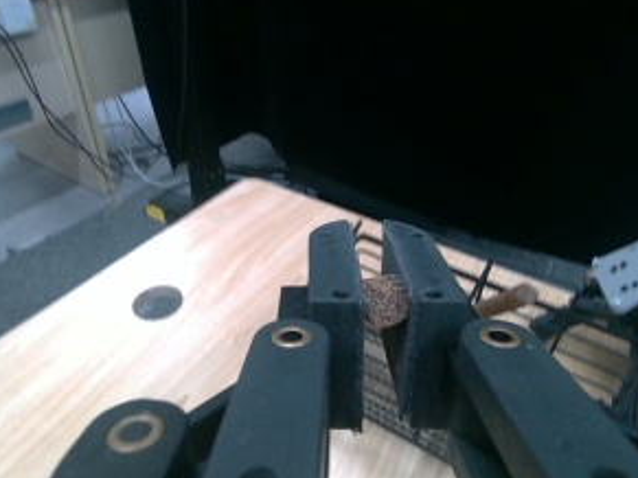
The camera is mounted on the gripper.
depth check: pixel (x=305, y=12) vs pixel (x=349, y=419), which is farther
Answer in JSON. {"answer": "pixel (x=305, y=12)"}
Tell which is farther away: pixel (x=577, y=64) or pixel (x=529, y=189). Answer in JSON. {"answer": "pixel (x=529, y=189)"}
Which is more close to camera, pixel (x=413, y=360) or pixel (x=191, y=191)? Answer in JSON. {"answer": "pixel (x=413, y=360)"}
